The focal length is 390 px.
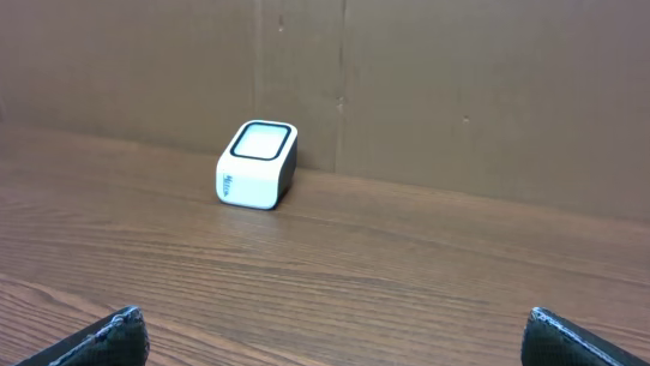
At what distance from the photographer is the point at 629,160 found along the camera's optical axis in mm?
529

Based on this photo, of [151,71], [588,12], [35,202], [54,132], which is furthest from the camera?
[54,132]

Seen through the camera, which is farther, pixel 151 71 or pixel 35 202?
pixel 151 71

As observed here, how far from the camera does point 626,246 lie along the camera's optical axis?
48.5cm

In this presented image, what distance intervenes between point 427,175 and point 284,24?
0.33 meters

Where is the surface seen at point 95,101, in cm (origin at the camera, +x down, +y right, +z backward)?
(-16.2, -45.7, -77.8)

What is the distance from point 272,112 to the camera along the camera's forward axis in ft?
2.19

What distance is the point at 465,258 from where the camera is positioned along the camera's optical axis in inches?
17.68

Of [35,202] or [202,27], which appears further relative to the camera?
[202,27]

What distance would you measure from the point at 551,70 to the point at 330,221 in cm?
36.2

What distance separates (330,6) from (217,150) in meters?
0.33

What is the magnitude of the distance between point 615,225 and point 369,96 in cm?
39.9

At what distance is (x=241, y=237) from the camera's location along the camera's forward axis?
1.543ft

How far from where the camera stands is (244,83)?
66.5cm

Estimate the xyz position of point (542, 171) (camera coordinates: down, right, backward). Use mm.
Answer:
(-18, 324, -569)

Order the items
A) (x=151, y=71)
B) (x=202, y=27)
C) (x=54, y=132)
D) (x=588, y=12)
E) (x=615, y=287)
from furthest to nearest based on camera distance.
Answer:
(x=54, y=132) > (x=151, y=71) > (x=202, y=27) > (x=588, y=12) > (x=615, y=287)

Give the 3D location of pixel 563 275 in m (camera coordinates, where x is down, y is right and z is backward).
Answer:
(0.103, 0.266, -0.425)

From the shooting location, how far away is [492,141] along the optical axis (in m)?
0.57

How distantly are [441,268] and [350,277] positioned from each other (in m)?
0.11

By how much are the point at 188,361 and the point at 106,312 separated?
0.10 meters

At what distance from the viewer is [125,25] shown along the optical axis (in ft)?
2.28

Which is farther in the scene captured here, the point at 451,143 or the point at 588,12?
the point at 451,143

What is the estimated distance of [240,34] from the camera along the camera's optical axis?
0.64 metres
